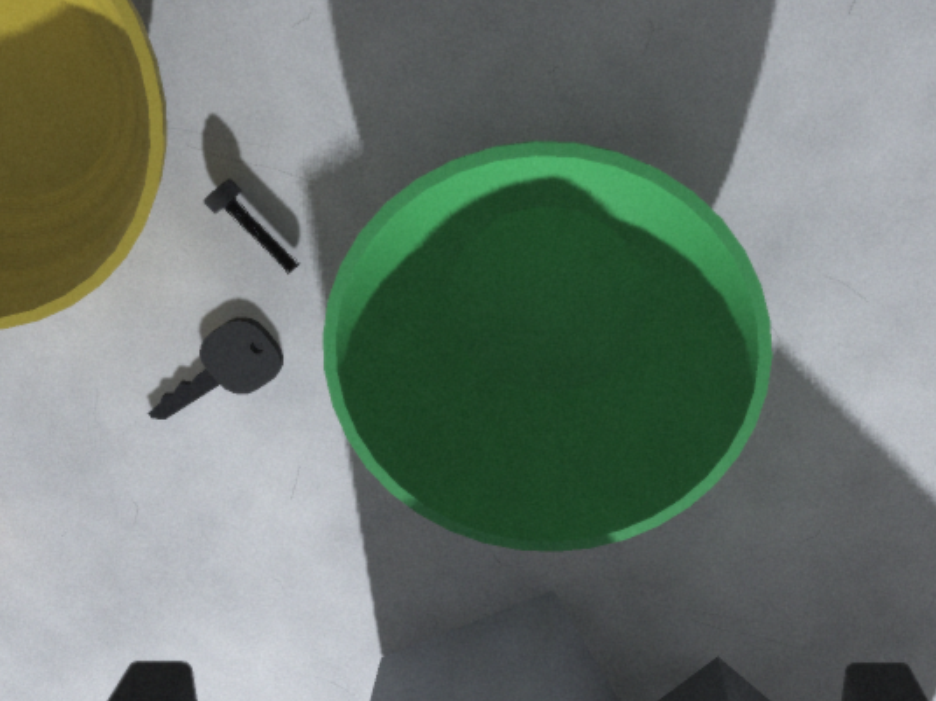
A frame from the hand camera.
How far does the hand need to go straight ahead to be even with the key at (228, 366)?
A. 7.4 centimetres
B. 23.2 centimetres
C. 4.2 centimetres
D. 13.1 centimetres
D. 13.1 centimetres
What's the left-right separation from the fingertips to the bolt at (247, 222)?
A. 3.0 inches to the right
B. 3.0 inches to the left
B. 3.0 inches to the left
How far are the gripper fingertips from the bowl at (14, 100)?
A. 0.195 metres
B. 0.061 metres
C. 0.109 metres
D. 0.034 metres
A. 0.195 metres
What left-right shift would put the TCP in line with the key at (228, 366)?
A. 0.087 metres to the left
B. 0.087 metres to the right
A. 0.087 metres to the left
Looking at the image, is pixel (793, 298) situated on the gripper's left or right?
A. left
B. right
B. right
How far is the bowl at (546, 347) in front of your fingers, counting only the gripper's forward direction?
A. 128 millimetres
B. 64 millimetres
A. 128 millimetres
